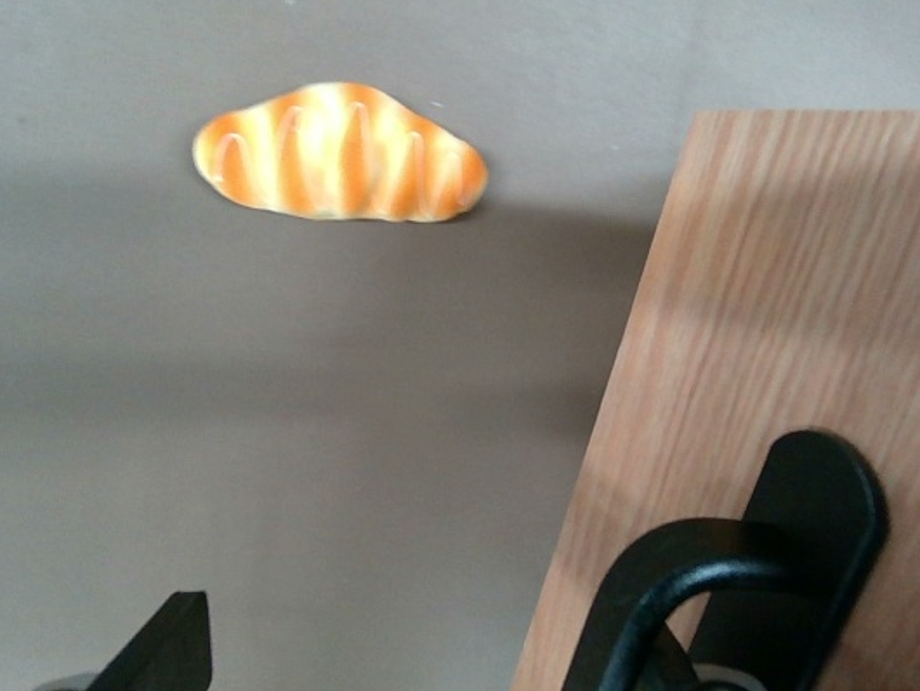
In a straight line, how far is the handle from the fingertips? Roughly is fine. Reply in plain English. Answer: It measures 7 centimetres.
How far forward, along the gripper's axis, is the striped orange bread roll from the tips of the jaws? Roughly is fine. Reply in plain English. Answer: That'd be 16 centimetres.
Which way is the striped orange bread roll from the fingertips, left or right, and how far? Roughly is fine. Reply in plain English. Answer: For the striped orange bread roll: 4 centimetres left.
